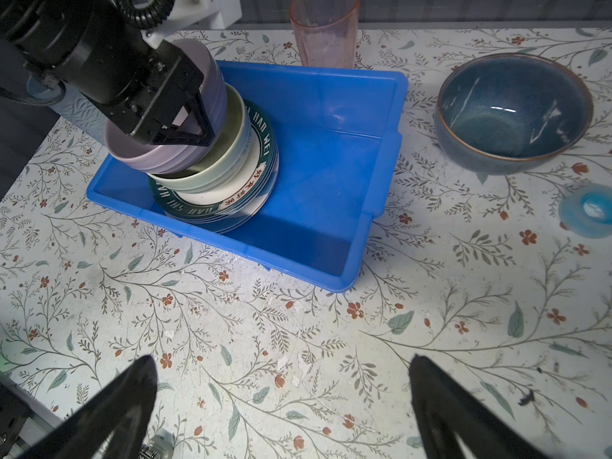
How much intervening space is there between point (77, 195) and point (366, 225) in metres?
0.536

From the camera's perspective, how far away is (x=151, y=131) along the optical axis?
0.172 metres

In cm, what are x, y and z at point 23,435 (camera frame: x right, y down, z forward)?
(-38.2, 26.1, 32.0)

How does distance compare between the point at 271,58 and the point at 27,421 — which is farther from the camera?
the point at 271,58

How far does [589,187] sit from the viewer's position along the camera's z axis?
0.303 meters

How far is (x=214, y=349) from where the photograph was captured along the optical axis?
0.322m

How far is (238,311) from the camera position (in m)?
0.333

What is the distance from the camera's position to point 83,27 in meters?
0.134

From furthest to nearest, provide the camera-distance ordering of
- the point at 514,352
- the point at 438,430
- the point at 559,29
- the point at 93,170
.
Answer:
the point at 93,170 > the point at 559,29 > the point at 514,352 > the point at 438,430

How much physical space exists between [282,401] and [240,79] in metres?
0.401

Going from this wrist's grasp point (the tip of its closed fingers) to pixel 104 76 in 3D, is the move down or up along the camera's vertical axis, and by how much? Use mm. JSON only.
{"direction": "up", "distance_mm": 141}

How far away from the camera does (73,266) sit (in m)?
0.398

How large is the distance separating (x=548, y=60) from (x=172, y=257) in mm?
526

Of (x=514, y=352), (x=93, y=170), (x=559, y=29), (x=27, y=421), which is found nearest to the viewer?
(x=514, y=352)

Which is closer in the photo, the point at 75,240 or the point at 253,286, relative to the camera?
the point at 253,286

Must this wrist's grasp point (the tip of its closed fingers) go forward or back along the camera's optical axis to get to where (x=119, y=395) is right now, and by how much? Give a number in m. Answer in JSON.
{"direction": "back", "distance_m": 0.024}

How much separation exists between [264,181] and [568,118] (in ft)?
1.127

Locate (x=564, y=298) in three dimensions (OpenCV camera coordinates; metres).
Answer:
(0.260, 0.065, 0.288)

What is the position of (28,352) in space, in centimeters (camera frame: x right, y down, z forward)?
(-42.2, 17.6, 35.9)

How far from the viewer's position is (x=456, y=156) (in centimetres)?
31.5

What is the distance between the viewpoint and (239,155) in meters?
0.321

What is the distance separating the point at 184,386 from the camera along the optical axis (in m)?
0.312

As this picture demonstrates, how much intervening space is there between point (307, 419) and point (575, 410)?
0.800 ft

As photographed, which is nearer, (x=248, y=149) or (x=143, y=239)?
(x=248, y=149)

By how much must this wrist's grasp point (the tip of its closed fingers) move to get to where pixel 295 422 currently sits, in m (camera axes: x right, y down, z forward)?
(-0.004, 0.147, 0.188)

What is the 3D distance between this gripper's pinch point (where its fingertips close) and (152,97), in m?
0.181

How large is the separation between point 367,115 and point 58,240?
553 mm
